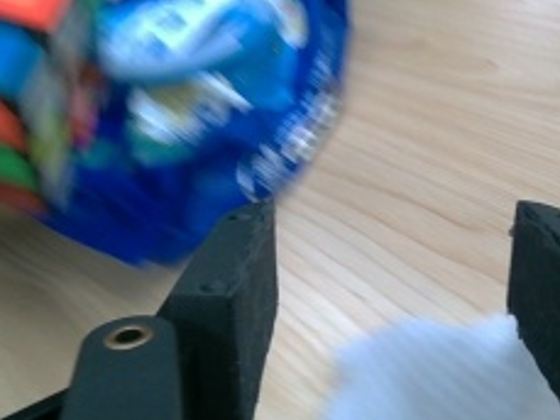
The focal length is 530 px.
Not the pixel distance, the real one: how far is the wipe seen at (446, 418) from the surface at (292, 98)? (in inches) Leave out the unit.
6.3

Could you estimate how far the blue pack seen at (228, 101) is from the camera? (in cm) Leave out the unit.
22.6

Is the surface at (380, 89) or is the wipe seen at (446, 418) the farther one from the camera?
surface at (380, 89)

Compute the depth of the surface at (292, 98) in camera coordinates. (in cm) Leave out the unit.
25.3

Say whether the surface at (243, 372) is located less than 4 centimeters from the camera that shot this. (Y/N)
N

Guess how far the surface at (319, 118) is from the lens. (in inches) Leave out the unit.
9.7

